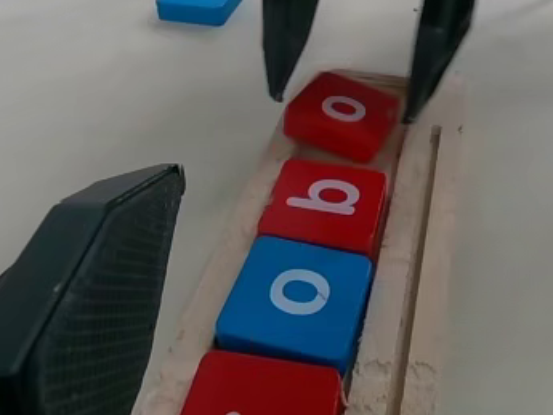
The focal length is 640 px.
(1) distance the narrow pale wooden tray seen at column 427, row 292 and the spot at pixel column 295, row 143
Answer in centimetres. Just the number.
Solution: 6.5
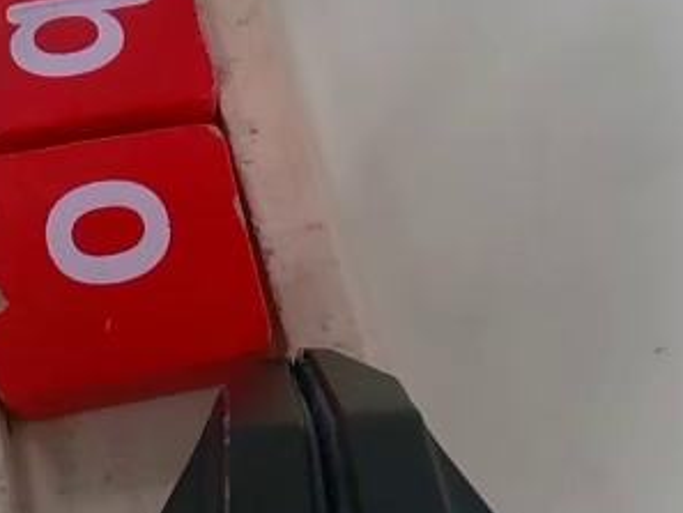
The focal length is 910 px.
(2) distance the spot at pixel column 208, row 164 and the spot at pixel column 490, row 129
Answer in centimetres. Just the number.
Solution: 4.8
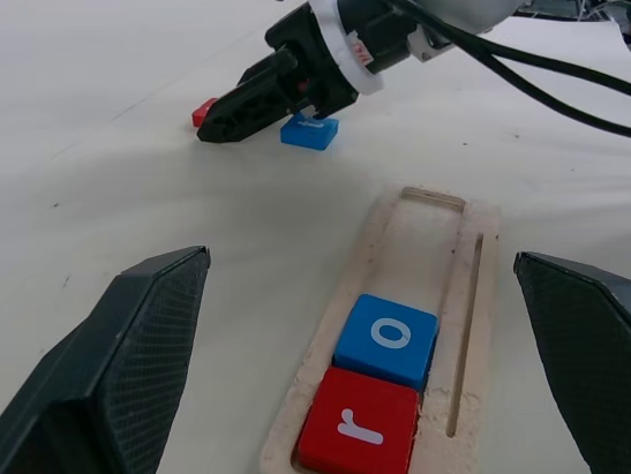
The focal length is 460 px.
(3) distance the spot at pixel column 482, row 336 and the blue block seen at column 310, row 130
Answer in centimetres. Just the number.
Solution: 16.4
